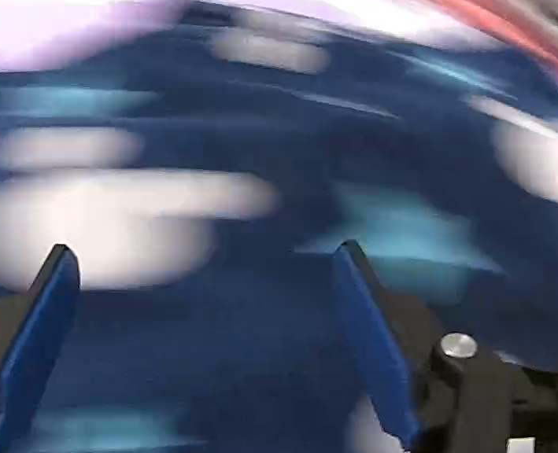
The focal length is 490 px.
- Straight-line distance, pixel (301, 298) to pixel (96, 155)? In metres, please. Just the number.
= 0.110
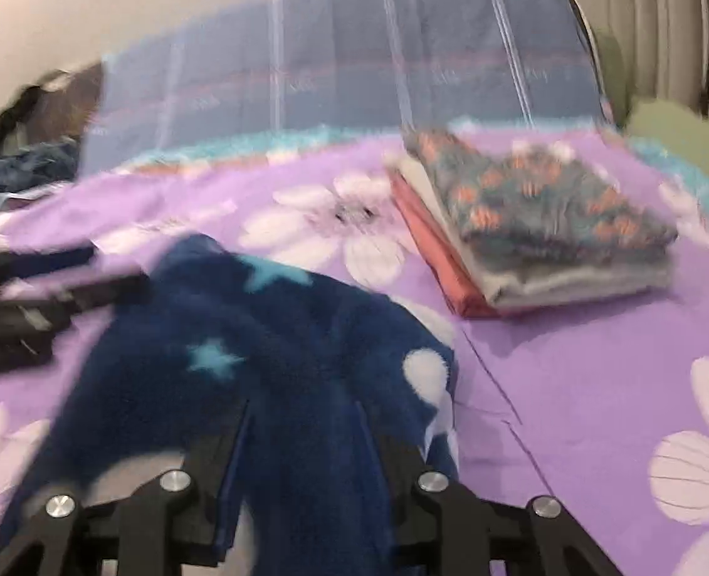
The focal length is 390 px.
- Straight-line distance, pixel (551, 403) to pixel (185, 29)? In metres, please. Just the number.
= 1.245
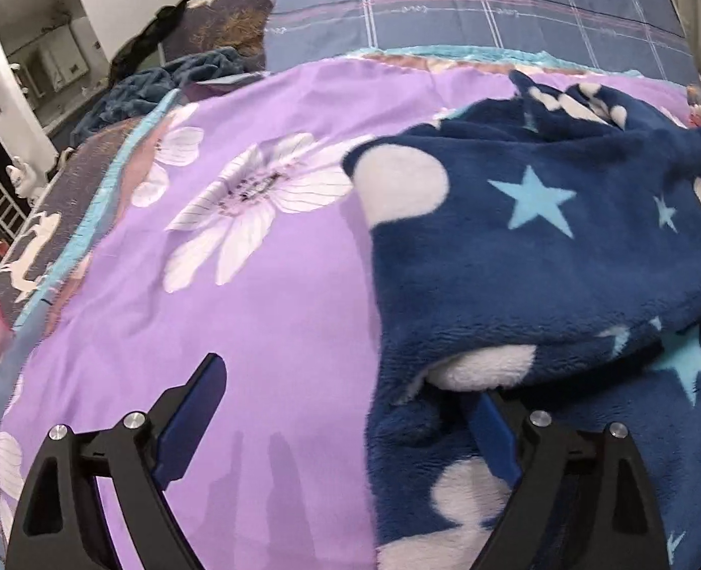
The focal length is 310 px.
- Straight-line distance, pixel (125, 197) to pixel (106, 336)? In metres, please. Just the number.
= 0.240
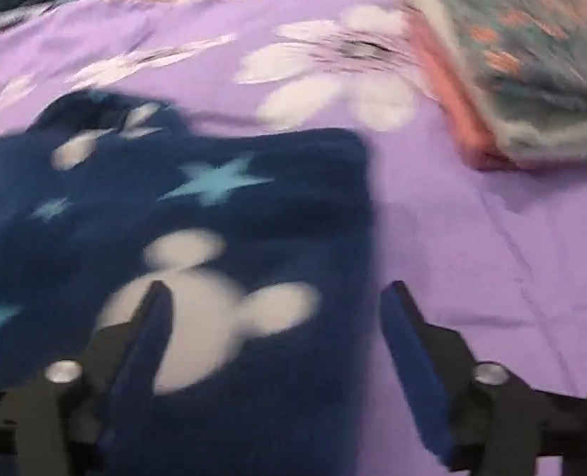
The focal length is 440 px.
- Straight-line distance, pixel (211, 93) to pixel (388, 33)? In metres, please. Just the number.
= 0.212
